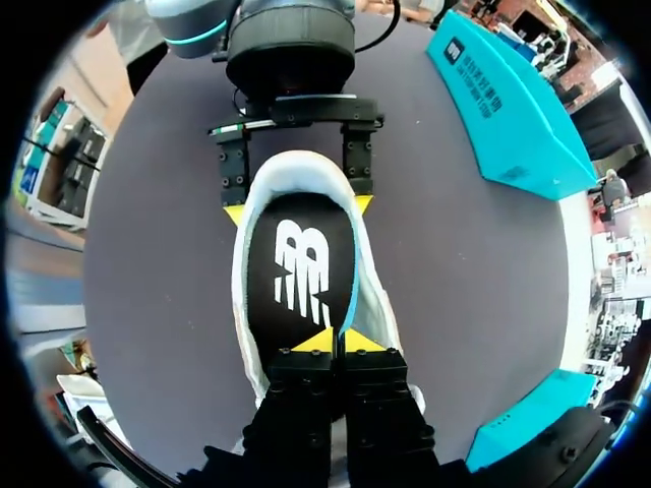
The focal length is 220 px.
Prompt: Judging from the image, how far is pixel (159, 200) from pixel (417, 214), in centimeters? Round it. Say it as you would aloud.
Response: thirty-one centimetres

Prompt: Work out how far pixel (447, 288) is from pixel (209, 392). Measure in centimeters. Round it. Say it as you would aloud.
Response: thirty centimetres

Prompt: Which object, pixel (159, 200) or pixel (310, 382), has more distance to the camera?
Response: pixel (159, 200)

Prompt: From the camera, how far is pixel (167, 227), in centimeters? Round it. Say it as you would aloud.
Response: nineteen centimetres

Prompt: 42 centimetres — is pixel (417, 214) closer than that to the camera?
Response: yes

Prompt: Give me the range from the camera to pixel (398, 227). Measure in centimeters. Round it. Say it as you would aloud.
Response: twenty-two centimetres

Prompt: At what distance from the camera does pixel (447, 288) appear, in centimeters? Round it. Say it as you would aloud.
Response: twenty-two centimetres

